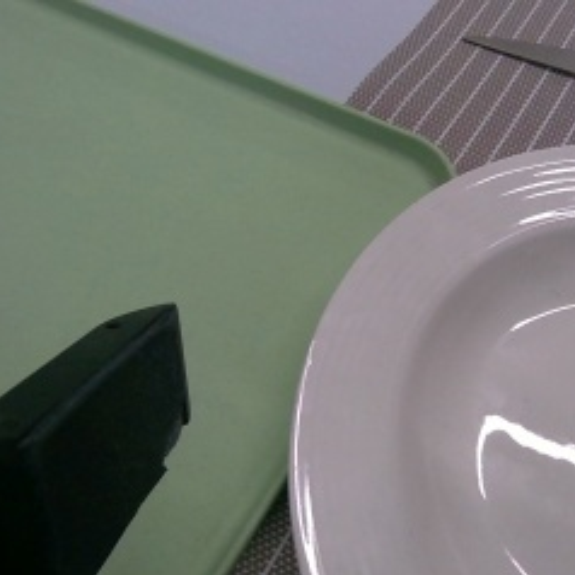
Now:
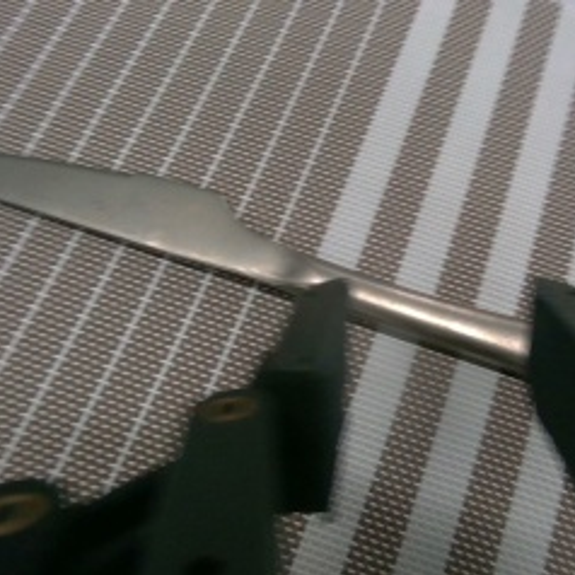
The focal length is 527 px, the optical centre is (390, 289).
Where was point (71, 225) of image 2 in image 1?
[568, 74]
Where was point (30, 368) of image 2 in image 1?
[558, 128]
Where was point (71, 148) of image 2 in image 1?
[561, 43]
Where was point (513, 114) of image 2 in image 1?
out of view
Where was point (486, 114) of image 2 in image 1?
out of view
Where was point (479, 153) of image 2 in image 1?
out of view
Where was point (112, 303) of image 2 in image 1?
out of view
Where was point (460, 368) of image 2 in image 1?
out of view
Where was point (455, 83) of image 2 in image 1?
out of view
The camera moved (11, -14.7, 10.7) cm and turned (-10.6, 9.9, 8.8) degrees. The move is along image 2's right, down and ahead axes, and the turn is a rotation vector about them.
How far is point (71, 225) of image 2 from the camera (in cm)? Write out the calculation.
In image 1: (568, 74)
Lens distortion: small
With the camera's turn undone = (568, 74) rotated by (10.6, -9.9, -8.8) degrees = (440, -59)
Disparity in x = 440 - 71 = 369 px
Pixels from centre = 440 - 390 = 50 px
Depth = (focal length * move right - pixels from centre * move ahead) / disparity = (527 * 11 - 50 * 10.7) / 369 = (5797 - 535) / 369 = 5262 / 369 = 14.3 cm
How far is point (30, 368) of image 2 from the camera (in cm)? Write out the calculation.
In image 1: (558, 128)
Lens distortion: small
With the camera's turn undone = (558, 128) rotated by (10.6, -9.9, -8.8) degrees = (437, 3)
Disparity in x = 437 - 30 = 407 px
Pixels from centre = 437 - 390 = 47 px
Depth = (focal length * move right - pixels from centre * move ahead) / disparity = (527 * 11 - 47 * 10.7) / 407 = (5797 - 502.9) / 407 = 5294.1 / 407 = 13.0 cm
